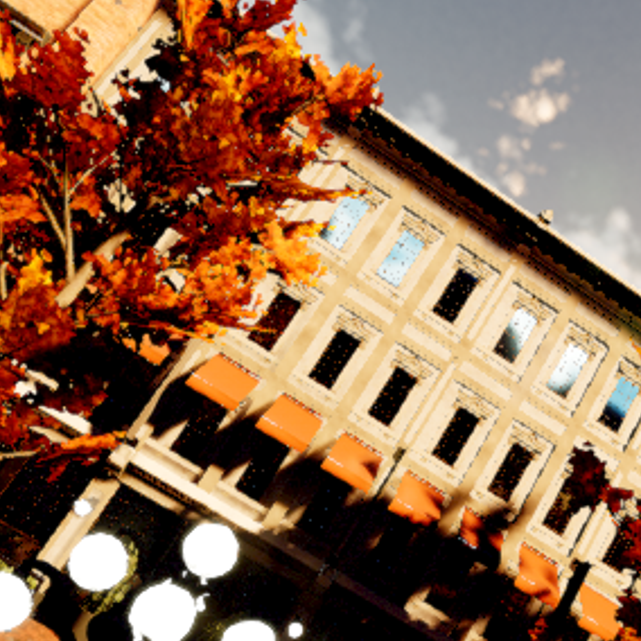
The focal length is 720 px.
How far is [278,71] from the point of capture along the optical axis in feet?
34.0

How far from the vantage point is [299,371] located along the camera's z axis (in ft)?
55.9

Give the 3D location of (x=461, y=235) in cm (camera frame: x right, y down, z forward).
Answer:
(359, -204, 1802)

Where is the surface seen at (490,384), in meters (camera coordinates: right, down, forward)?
(4.19, 1.57, 17.09)

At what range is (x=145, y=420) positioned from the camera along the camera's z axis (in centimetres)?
1608

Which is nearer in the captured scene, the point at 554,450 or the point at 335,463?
the point at 335,463

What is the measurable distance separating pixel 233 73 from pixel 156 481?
356 inches

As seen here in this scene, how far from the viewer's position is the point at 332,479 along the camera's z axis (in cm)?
1637

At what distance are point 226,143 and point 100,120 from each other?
1.62m

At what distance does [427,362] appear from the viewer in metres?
17.2

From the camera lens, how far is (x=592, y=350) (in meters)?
17.6

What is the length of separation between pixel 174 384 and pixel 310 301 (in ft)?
11.7

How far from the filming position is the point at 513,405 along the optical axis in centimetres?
1692

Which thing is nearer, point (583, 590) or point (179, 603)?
point (179, 603)

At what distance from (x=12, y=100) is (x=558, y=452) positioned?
12770 mm

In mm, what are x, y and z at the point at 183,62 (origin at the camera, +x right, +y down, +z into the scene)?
(-1594, -3181, 10222)

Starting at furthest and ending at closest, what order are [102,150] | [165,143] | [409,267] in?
[409,267], [165,143], [102,150]

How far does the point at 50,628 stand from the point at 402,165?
13.0 m

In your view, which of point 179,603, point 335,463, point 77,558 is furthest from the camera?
point 335,463

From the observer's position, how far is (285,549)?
15.6 metres

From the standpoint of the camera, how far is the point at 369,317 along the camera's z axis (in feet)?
56.7

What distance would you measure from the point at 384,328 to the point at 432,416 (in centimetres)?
237

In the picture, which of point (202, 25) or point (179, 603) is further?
point (202, 25)
